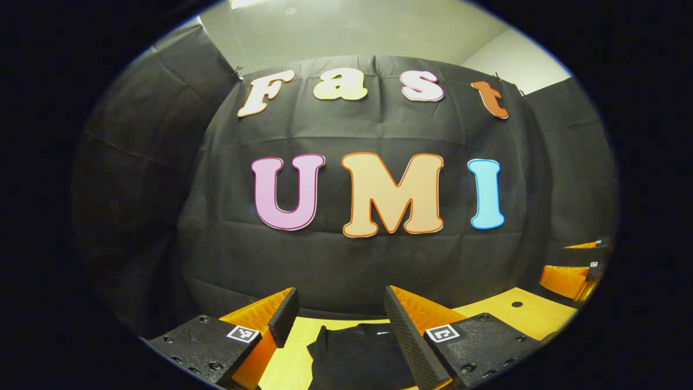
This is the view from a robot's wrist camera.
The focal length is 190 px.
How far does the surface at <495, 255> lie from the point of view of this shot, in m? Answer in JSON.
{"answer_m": 0.450}
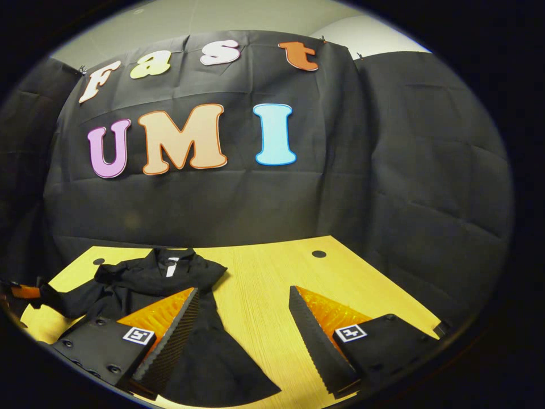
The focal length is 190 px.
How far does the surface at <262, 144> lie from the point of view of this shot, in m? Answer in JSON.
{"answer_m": 0.701}
